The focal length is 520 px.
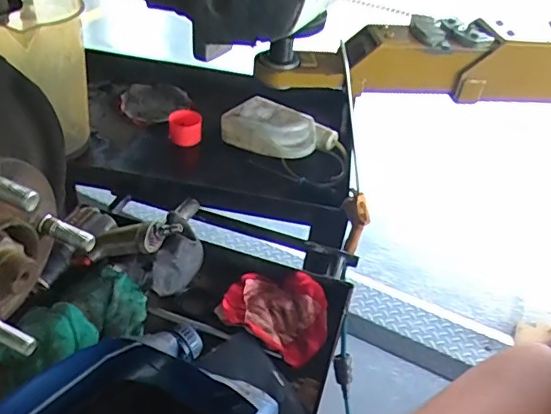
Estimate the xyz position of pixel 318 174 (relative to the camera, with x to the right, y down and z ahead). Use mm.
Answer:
(82, -63, 1013)

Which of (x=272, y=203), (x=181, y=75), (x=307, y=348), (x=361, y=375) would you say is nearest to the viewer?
(x=307, y=348)

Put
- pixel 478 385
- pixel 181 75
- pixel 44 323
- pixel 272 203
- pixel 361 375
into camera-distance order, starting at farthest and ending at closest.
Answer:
pixel 361 375, pixel 181 75, pixel 272 203, pixel 44 323, pixel 478 385

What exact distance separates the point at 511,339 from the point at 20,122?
171.6cm

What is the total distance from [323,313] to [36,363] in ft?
1.212

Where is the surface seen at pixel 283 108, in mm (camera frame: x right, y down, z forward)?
(16, -199, 1067)

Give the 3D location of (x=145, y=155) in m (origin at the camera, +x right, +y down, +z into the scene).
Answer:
(-0.256, -0.101, 1.034)

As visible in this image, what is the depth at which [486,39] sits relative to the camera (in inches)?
28.79

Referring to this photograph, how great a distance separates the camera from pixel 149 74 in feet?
4.128

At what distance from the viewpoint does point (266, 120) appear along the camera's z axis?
3.454 feet

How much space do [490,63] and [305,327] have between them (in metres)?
0.448

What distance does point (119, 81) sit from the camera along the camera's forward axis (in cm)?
127.6

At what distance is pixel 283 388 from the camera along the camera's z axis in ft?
2.164

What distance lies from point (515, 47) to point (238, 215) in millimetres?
513

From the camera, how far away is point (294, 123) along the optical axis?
1048 mm

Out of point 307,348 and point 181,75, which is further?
point 181,75

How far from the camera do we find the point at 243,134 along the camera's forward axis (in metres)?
1.059

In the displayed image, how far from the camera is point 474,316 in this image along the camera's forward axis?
1793 millimetres

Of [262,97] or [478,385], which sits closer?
[478,385]

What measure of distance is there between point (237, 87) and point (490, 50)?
1.919ft

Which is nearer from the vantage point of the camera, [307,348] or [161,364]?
[161,364]

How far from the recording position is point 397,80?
2.802 ft

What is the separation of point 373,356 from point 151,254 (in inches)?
43.27
